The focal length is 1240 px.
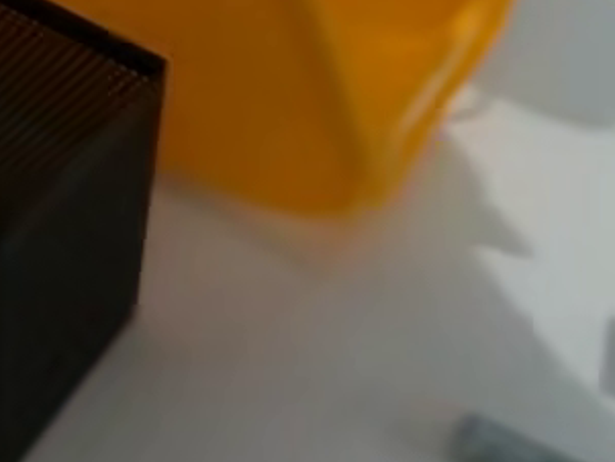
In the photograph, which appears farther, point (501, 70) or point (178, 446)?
point (501, 70)

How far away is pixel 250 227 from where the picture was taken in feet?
1.463

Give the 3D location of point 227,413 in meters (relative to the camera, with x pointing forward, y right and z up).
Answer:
(0.390, -0.024, -0.056)

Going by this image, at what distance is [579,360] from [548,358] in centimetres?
1.2

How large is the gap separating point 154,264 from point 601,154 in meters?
0.205

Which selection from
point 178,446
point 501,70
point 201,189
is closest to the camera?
point 178,446

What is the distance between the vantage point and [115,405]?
383 millimetres

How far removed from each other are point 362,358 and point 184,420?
6.5cm

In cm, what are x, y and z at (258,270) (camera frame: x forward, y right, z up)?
(43.2, -1.7, -1.4)

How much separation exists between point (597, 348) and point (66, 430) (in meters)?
0.188

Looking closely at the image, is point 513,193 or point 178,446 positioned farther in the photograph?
point 513,193

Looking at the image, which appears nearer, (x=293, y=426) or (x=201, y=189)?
(x=293, y=426)

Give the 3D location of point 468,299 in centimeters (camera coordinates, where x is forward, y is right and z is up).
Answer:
(44.6, 5.8, -2.5)

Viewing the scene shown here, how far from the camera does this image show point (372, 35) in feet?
1.723

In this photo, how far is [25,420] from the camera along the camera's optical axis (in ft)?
1.192

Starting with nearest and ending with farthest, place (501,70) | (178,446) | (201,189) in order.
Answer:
(178,446), (201,189), (501,70)

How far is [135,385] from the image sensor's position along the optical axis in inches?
15.34

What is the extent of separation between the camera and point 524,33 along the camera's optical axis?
56.9 centimetres

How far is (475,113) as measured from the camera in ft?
1.708

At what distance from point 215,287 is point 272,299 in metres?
0.020

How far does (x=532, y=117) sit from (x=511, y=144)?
23 millimetres

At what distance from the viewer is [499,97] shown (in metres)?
0.532

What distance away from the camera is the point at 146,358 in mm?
397
